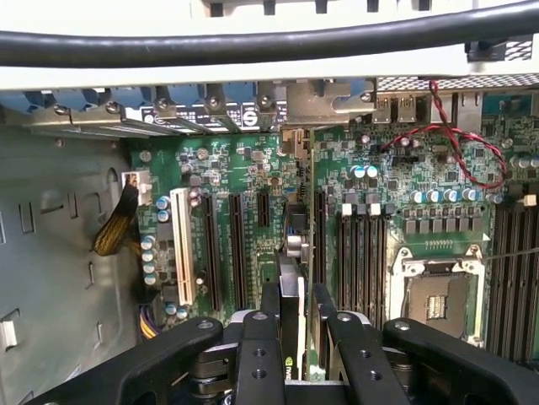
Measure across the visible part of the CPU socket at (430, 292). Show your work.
True size ≈ 7.8 cm
Edges: (389, 291), (482, 295)
Size in pixels = √((482 − 389)² + (295 − 291)²) = 93 px
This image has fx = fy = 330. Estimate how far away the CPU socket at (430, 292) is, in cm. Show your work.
Distance from the camera = focal length × true size ÷ size in pixels = 330 × 7.8 ÷ 93 = 27.7 cm
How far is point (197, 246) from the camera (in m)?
0.253
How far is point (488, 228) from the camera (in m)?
0.257
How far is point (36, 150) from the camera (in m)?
0.151
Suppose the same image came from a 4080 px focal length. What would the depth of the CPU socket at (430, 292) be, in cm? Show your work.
Distance from the camera = focal length × true size ÷ size in pixels = 4080 × 7.8 ÷ 93 = 342.2 cm
